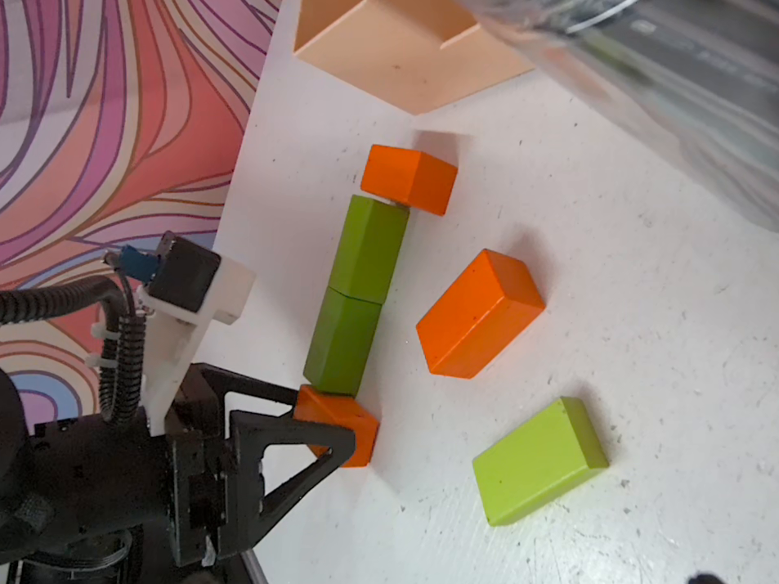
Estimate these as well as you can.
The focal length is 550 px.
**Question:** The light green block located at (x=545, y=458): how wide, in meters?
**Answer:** about 0.032 m

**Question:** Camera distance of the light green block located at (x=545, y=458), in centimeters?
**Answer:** about 23.2 cm

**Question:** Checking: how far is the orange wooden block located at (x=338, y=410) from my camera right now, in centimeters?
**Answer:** about 34.3 cm

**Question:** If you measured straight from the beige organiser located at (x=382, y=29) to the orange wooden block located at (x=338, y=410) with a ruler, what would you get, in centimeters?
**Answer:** about 20.7 cm

